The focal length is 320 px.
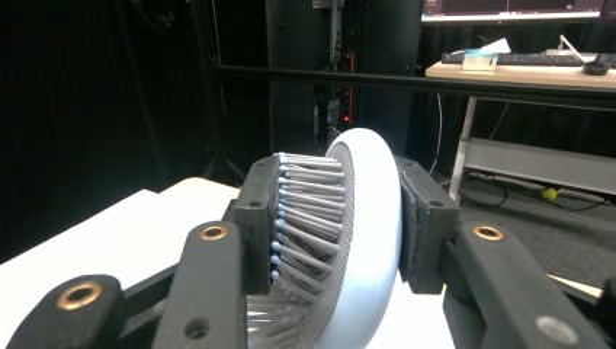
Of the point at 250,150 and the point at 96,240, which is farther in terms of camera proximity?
the point at 250,150

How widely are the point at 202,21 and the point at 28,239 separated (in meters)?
0.97

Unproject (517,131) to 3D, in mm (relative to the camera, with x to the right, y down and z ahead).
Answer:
(1071, -217, 1595)

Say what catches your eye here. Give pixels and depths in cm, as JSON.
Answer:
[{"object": "hairbrush", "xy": [347, 240], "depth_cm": 8.3}]

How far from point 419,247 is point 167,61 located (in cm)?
142.8

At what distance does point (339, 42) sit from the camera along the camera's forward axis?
188.8cm

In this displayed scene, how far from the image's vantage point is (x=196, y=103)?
4.757ft

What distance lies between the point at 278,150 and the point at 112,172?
2.213ft

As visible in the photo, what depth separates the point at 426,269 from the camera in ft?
0.26

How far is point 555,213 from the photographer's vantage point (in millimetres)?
1603

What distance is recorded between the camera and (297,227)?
0.10 meters

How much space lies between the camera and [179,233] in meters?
0.42

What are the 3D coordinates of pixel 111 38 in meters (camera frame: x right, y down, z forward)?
(-0.678, -0.469, 1.082)

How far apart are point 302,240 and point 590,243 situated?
1.83 metres

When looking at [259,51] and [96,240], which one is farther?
[259,51]

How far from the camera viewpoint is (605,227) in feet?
4.88

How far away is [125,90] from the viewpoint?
45.93 inches

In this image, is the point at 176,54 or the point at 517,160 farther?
the point at 517,160
